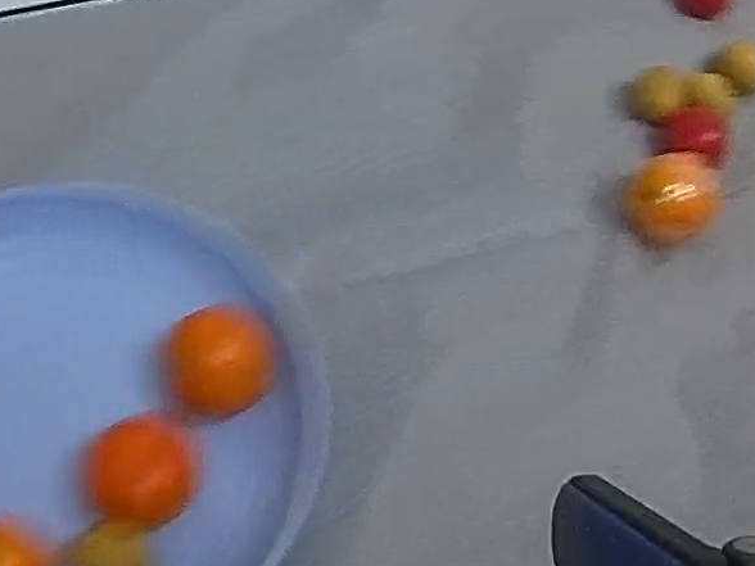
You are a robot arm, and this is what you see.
Input: Which direction of camera yaw, left or right, would bring the bigger orange at (141,465) closer to the middle of the image?
1) right
2) left
Output: 2
Input: Suppose the blue plate at (5,326) gets bumped rightward in the photo. Does that move it toward the centre?
1) no
2) yes
Output: 2
